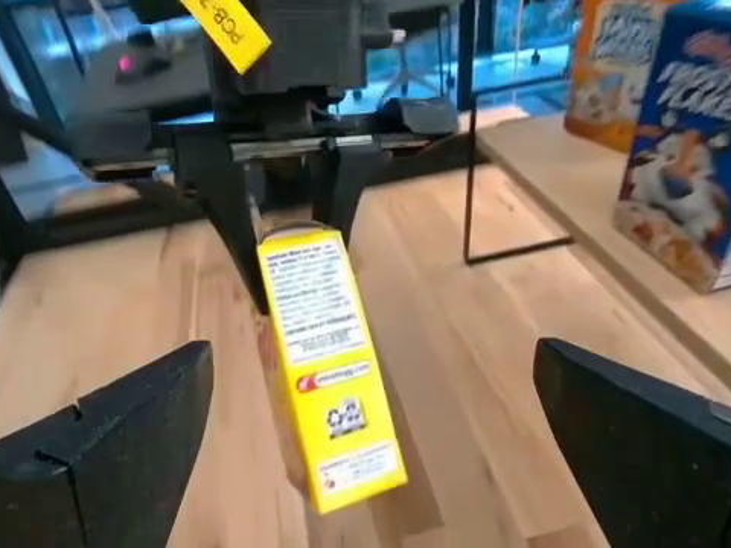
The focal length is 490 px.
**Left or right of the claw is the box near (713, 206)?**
right

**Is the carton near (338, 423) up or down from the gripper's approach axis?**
down

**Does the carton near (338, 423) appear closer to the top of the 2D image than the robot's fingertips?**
no

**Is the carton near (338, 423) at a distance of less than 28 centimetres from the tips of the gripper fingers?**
yes

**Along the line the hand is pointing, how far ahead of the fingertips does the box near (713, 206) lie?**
approximately 12.6 centimetres

